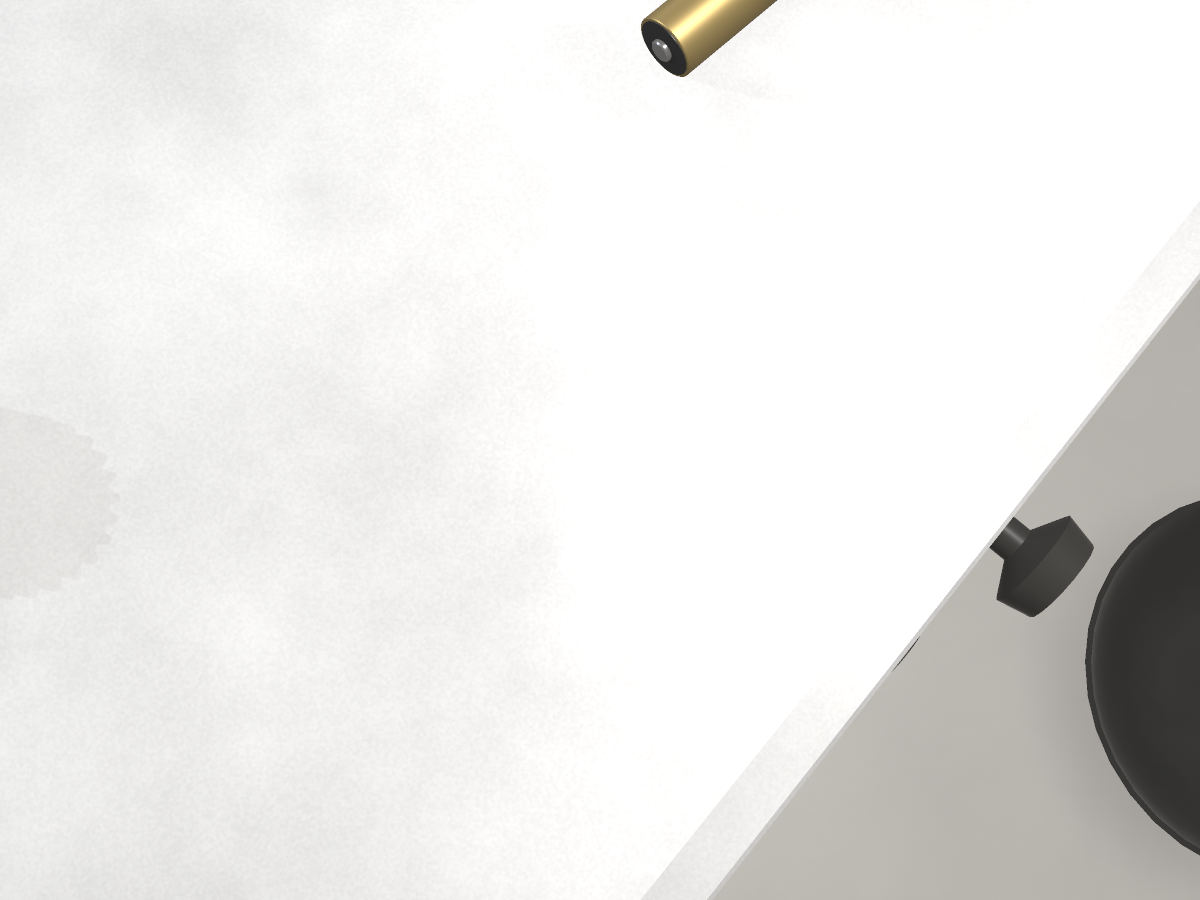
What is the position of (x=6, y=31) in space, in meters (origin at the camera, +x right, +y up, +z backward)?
(-0.121, 0.085, -0.305)

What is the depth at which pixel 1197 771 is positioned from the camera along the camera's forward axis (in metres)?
0.758

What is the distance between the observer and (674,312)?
0.300 metres

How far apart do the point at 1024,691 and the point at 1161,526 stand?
10.8 centimetres

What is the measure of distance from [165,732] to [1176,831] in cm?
57.6

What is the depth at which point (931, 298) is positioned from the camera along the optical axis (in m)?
0.304

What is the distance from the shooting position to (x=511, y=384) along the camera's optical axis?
293mm

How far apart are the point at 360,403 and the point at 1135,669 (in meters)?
0.589

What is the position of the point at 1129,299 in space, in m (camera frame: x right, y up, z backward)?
(0.114, 0.032, -0.323)

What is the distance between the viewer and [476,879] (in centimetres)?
26.9

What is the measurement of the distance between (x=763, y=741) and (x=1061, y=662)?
53.8cm

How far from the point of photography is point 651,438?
29.2 cm

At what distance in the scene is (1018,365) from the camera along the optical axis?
0.990ft

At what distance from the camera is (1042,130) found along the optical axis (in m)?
0.316

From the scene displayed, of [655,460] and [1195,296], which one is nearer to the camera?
[655,460]

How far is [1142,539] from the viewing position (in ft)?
2.431

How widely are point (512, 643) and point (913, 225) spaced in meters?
0.119

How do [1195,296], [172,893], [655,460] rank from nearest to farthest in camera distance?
[172,893] → [655,460] → [1195,296]

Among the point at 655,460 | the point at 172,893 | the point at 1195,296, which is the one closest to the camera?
the point at 172,893

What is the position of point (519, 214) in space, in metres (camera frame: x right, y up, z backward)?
(-0.016, 0.048, -0.303)

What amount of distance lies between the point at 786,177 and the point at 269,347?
11.0cm
